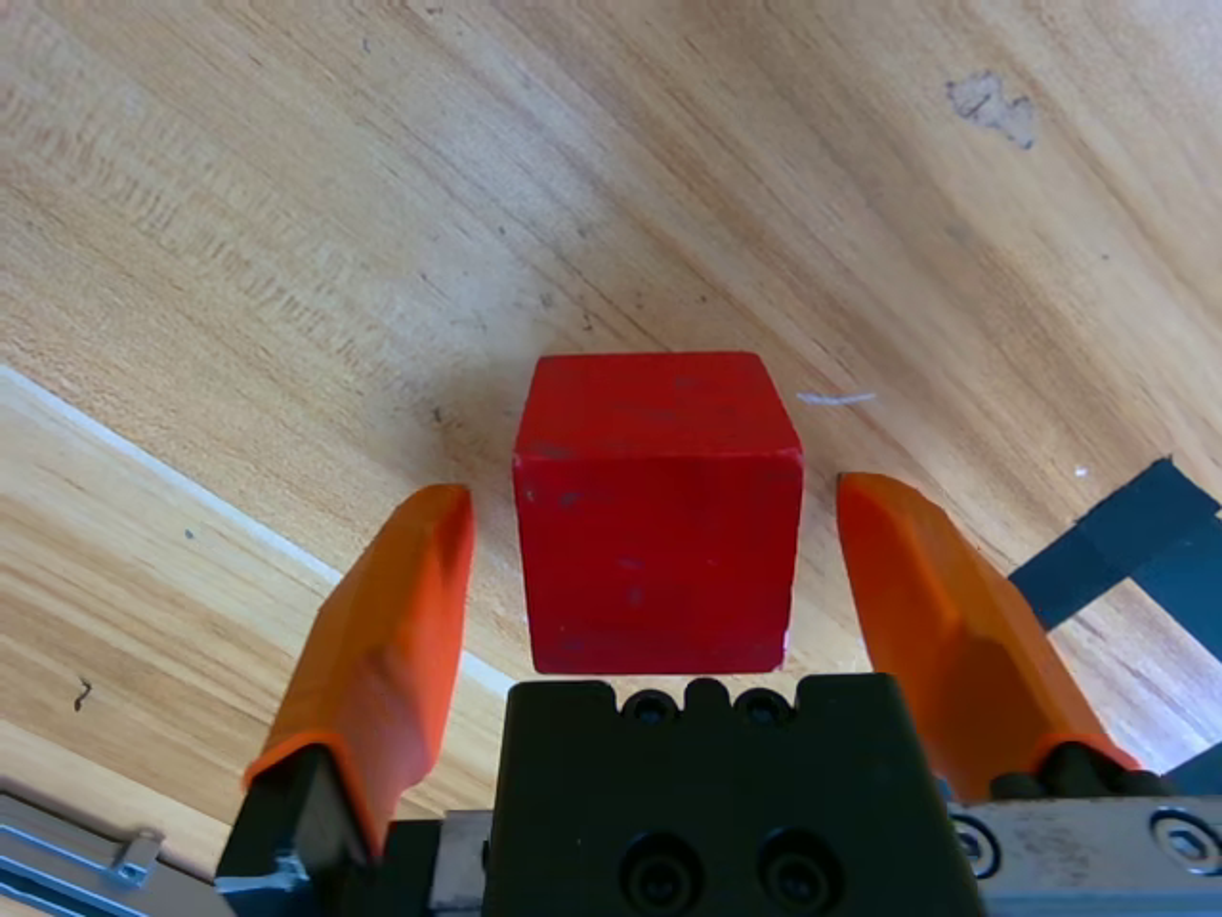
- Does the red cube measure less than 3 in from side to side? (Y/N)
- Y
- How far do you reckon the red cube located at (653, 512) is from the tape rectangle located at (1146, 537)? (Unit: inches) Answer in a sentence.
- As the crow flies, the red cube to the tape rectangle is 4.6 in.
